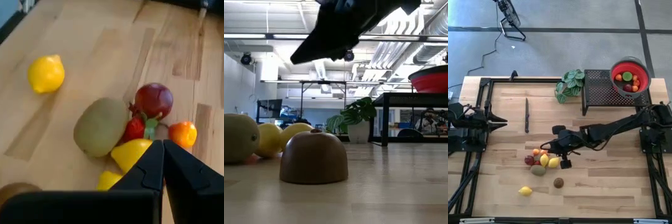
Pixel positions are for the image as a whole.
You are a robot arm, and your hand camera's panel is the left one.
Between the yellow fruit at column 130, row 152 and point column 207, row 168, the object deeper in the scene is the yellow fruit at column 130, row 152.
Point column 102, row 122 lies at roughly 8.5 inches from the camera.
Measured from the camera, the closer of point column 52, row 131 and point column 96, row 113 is point column 96, row 113.
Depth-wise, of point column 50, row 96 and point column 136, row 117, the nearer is point column 136, row 117.
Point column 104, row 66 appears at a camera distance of 12.2 inches.
